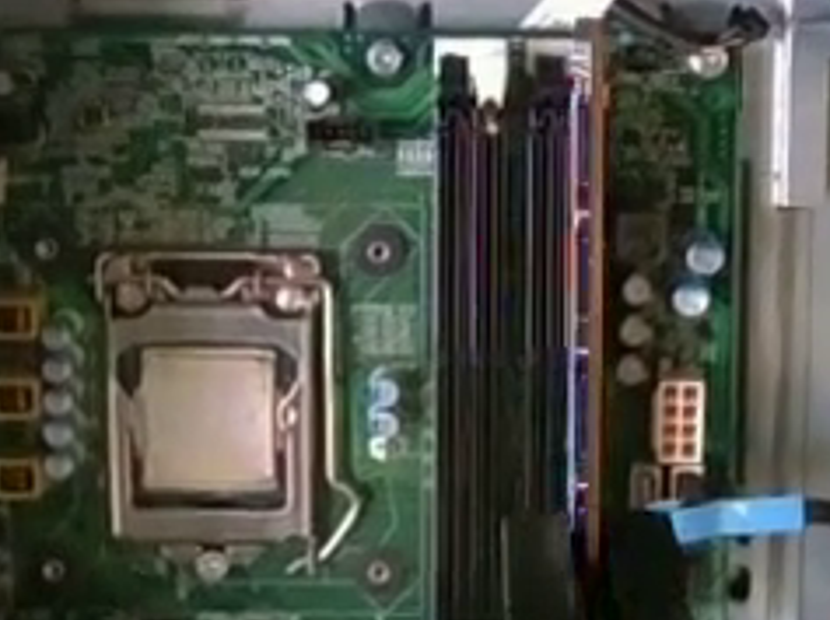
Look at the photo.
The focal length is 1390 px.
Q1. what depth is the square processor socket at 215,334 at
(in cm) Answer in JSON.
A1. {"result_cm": 31.1}

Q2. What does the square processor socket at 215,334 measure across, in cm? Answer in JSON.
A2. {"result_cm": 5.0}

